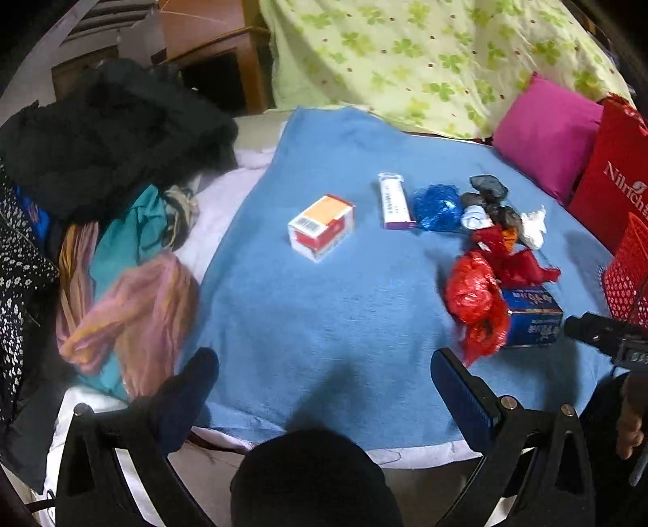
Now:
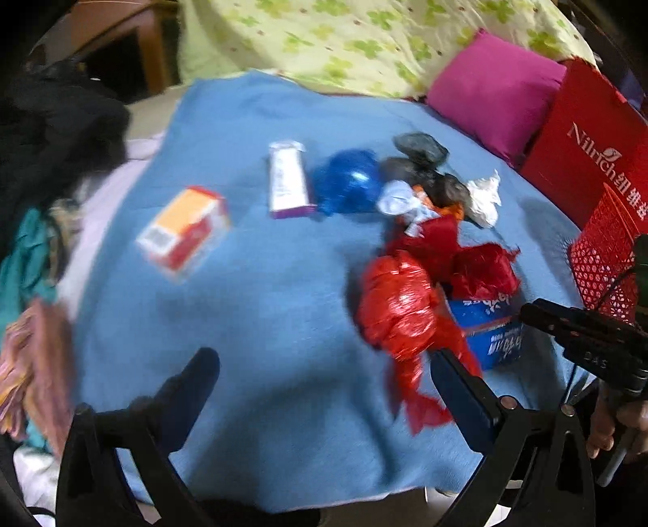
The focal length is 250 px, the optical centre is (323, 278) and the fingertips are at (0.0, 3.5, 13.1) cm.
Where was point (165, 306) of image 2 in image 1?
[305, 276]
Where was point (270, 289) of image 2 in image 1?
[386, 273]
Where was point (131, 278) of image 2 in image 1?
[268, 254]
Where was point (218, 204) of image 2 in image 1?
[351, 210]
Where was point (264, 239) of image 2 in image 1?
[379, 240]
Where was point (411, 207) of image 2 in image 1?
[483, 226]
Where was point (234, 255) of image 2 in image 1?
[357, 248]
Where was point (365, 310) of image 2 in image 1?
[448, 290]
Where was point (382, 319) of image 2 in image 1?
[462, 294]
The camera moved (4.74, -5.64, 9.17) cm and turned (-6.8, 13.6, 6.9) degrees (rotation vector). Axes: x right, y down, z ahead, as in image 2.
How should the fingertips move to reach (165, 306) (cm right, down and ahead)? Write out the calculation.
Same point in image 1: (305, 276)
Lens distortion: too large to triangulate
Depth by eye: about 19.6 cm
Right of the camera: about -14.6 cm
Down from the camera: about 2.6 cm
From the fingertips = (right, down, depth) - fingertips = (-14.6, 2.6, 19.6) - (0.0, 3.5, 13.1) = (-14.6, -0.9, 6.5) cm
Is that point where the fingertips would close? no
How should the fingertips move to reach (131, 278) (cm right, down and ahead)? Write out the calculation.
Same point in image 1: (268, 254)
Lens distortion: too large to triangulate
Depth by eye: about 20.9 cm
Right of the camera: about -20.6 cm
Down from the camera: about 0.0 cm
From the fingertips = (right, down, depth) - fingertips = (-20.6, 0.0, 20.9) - (0.0, 3.5, 13.1) = (-20.6, -3.5, 7.8) cm
Is that point where the fingertips would close? no
